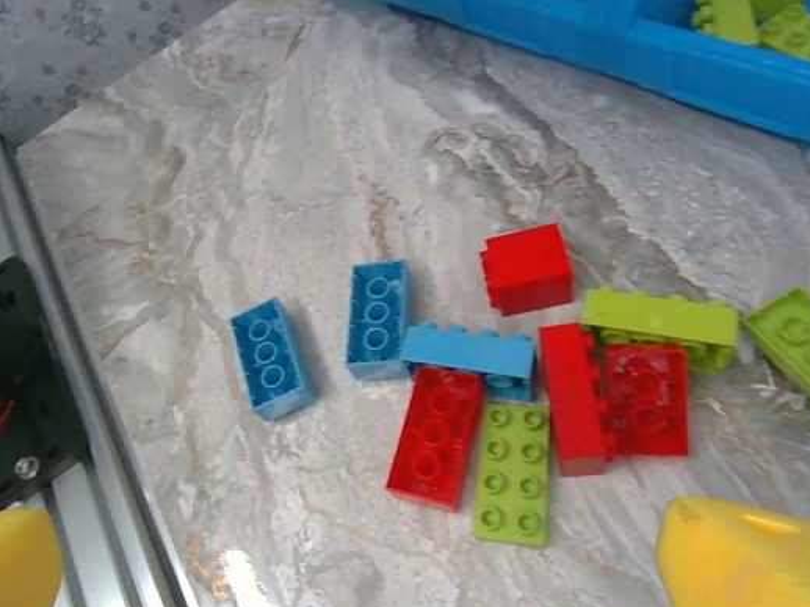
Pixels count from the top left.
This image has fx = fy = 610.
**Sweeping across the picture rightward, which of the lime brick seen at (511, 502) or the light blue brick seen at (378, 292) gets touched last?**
The lime brick

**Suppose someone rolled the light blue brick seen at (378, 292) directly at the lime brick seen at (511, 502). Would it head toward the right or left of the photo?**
Right

